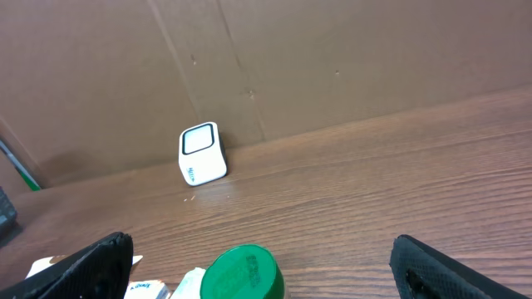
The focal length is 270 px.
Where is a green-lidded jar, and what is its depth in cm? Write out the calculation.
Pixel: (243, 276)
Opposite edges: (206, 271), (280, 271)
Apparent size = 280 - 206 = 74 px
True size ≈ 6.5 cm
Depth = focal length * true size / apparent size = 270 * 6.5 / 74 = 23.7 cm
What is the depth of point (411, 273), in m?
0.08
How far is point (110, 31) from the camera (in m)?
0.60
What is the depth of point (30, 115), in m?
0.76
